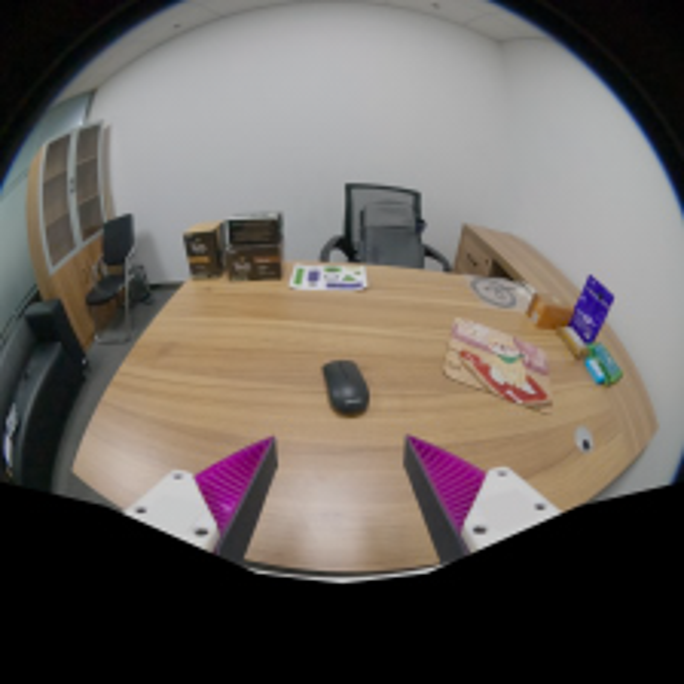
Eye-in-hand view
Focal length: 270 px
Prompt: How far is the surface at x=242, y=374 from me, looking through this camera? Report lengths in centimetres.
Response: Around 43.7 centimetres.

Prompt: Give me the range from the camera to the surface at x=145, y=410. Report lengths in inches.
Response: The depth is 13.9 inches.

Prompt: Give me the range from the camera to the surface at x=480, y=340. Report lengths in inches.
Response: Its depth is about 21.1 inches.

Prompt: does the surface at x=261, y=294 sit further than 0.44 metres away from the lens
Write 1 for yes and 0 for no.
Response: 1

